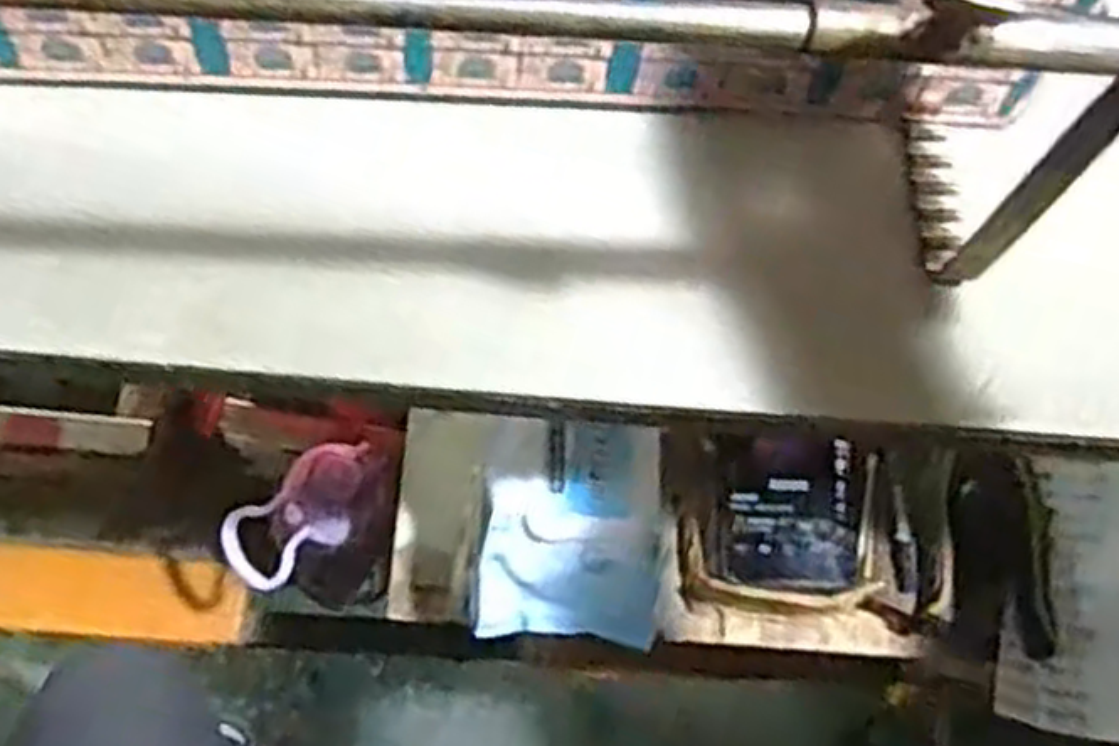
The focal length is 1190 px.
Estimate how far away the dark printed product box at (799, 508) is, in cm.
64.8
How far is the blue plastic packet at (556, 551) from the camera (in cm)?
59.1
